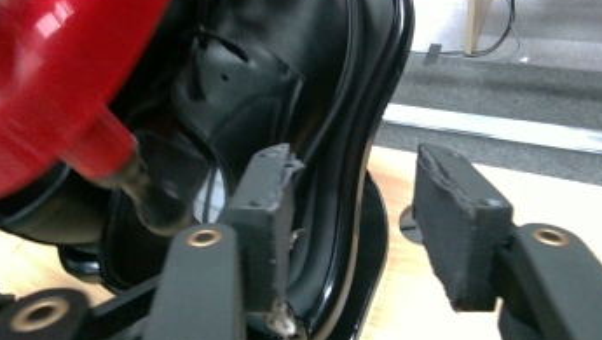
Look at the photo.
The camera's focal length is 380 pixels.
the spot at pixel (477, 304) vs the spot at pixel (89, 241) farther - The spot at pixel (89, 241)
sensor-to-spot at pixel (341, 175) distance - 25.1 centimeters
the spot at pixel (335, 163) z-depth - 25.2 centimeters
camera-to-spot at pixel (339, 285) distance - 24.0 centimeters
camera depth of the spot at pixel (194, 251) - 6.7 centimeters
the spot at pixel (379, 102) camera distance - 25.3 centimeters
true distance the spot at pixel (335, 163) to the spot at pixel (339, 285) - 7.8 centimeters
